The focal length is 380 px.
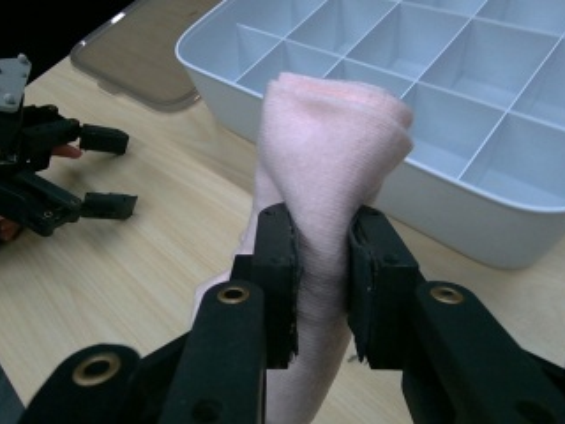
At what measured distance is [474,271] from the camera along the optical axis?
9.56 inches

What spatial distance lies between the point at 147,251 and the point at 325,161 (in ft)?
0.826

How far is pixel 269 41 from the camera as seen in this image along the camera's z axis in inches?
13.29

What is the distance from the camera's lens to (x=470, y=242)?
0.228 m

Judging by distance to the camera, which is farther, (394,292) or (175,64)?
(175,64)

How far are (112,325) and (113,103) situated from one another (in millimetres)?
261

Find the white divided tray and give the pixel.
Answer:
[528,113]

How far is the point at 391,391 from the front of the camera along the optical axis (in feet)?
0.716

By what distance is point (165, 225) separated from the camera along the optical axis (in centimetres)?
31.8

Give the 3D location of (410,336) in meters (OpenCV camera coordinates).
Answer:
(0.025, 0.024, 0.074)

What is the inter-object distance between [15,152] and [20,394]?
0.566ft

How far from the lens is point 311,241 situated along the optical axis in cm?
9.1

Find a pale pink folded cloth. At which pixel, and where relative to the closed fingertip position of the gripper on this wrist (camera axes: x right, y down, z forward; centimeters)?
[334,140], offset (0.2, -2.5, -2.3)

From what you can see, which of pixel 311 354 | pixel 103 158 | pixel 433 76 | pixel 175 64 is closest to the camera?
pixel 311 354

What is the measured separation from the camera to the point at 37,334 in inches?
11.30

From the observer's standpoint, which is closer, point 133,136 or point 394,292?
point 394,292

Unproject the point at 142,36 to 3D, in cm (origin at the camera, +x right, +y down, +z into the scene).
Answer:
(-18.2, -22.7, 49.5)

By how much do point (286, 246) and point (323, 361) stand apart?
0.035 m

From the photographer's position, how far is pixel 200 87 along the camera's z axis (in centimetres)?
31.4
